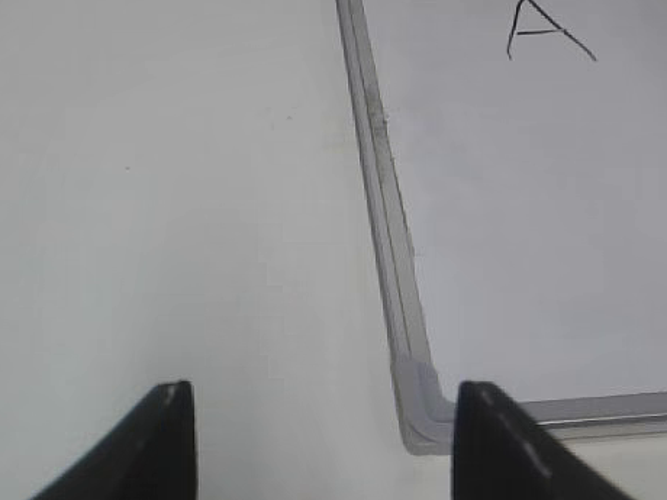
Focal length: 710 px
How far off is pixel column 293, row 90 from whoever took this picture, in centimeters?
50.7 centimeters
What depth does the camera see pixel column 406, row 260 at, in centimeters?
40.8 centimeters
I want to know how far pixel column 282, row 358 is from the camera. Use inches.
14.8 inches
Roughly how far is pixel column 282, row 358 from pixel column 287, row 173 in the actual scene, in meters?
0.135 meters
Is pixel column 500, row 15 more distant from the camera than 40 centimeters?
yes
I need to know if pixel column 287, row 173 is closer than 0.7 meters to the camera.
yes
